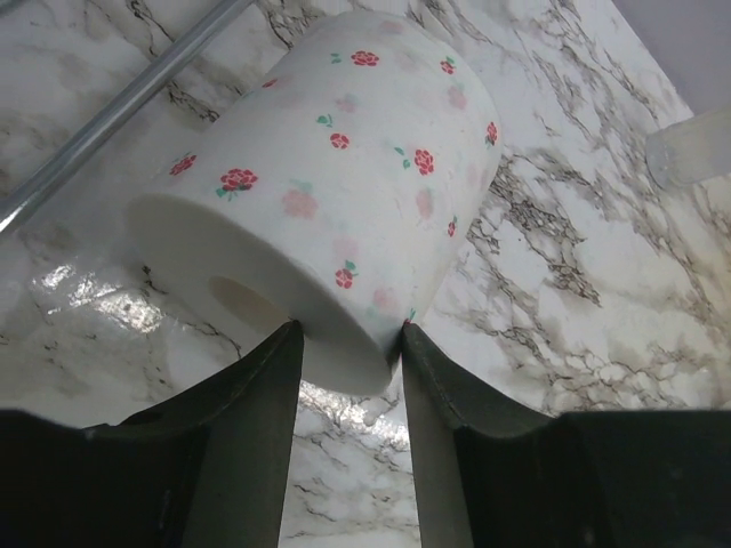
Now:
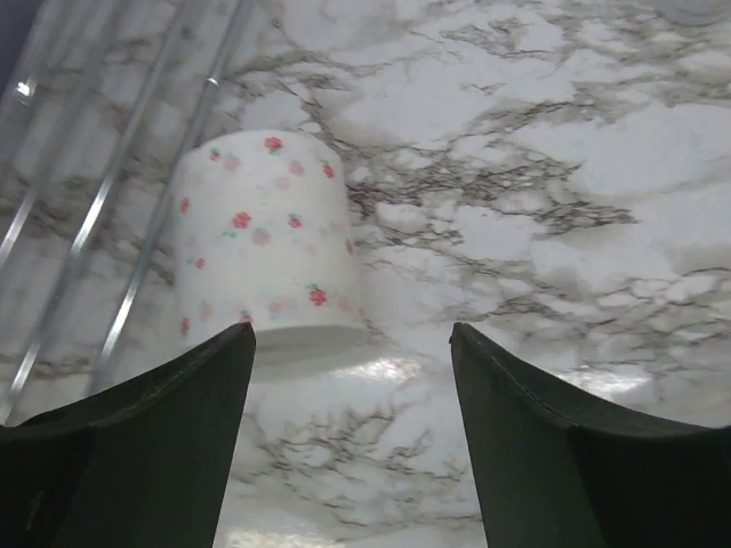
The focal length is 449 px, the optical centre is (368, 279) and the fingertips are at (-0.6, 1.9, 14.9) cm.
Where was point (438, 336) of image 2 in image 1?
[458, 334]
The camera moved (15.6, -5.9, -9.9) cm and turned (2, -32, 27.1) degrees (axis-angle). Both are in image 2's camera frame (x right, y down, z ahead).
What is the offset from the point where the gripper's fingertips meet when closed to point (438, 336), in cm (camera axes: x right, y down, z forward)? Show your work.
Match in image 1: (458, 334)
Lens distortion: small
Corrected for the turn = (458, 334) rotated by (-2, 32, -27.1) degrees = (810, 234)
Shift in x = 810 - 438 = 372 px
Pixels from centre = 810 - 368 = 442 px
Depth = (focal length · move right - pixels from centre · move ahead) / shift = (449 · 15.6 - 442 · (-9.9)) / 372 = (7004.4 - (-4375.8)) / 372 = 11380.2 / 372 = 30.6 cm
Right of the camera = (x - centre x) · depth / focal length = (438 - 368) · 30.6 / 449 = 4.8 cm
Down from the camera = (y - centre y) · depth / focal length = (336 - 279) · 30.6 / 449 = 3.9 cm
Offset = (right, down, depth) - fingertips = (4.8, 3.9, 30.6) - (-0.6, 1.9, 14.9) = (5.4, 2.0, 15.7) cm
Would the fingertips close on that exact spot? no
